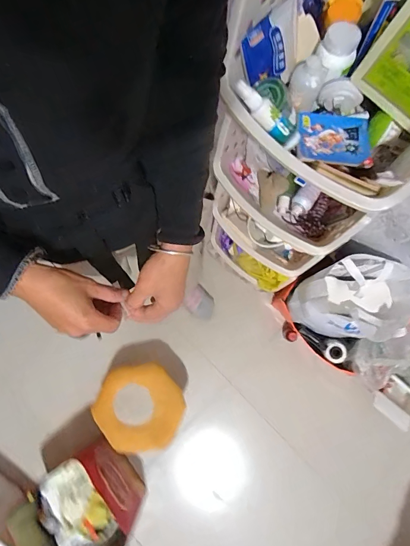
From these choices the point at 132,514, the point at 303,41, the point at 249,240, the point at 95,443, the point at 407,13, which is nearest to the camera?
the point at 407,13

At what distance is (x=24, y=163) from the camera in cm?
25.6

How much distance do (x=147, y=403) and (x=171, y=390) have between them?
8.2 centimetres

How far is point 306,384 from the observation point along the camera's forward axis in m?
1.151

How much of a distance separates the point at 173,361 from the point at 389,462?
80.5cm

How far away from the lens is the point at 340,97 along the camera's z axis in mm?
487

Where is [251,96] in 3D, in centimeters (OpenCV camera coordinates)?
(6.2, -23.7, 44.4)

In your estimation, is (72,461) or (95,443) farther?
(95,443)

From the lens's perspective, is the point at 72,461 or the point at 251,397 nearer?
the point at 72,461

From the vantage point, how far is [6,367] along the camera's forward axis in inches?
50.02

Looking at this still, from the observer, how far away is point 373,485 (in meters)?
1.109

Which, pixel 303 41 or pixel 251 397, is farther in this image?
pixel 251 397

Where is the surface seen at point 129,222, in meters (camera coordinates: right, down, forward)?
(-0.094, -0.063, 0.415)

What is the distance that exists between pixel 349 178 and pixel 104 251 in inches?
13.42

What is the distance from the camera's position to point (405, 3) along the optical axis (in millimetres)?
386

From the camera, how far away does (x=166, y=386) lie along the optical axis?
1.042 metres

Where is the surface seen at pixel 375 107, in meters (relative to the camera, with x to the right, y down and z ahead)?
(0.249, -0.242, 0.485)

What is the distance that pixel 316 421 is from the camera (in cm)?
116.5

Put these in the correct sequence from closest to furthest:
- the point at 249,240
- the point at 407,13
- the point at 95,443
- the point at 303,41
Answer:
the point at 407,13 < the point at 303,41 < the point at 249,240 < the point at 95,443

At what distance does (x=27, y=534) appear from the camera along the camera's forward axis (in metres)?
0.953

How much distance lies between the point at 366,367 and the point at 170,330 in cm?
67.5

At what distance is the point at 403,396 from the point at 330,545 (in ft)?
1.768

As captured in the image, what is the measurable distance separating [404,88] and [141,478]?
1.270m
